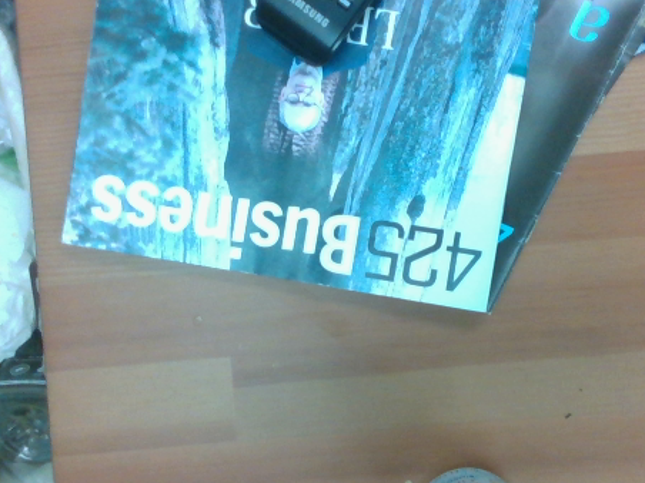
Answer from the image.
Operator: What's the camera depth reading for the surface at [350, 213]?
Robot: approximately 441 mm
Operator: Estimate the distance that separates the point near [324, 388] and the surface at [350, 213].
Robot: approximately 93 mm
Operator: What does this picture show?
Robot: A blue-toned magazine lies upside down over a darker one on a wooden surface, with a black Samsung device on top and part of a round grey object at the bottom edge.
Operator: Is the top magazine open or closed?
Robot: Closed
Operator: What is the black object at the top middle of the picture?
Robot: A Samsung electronic device
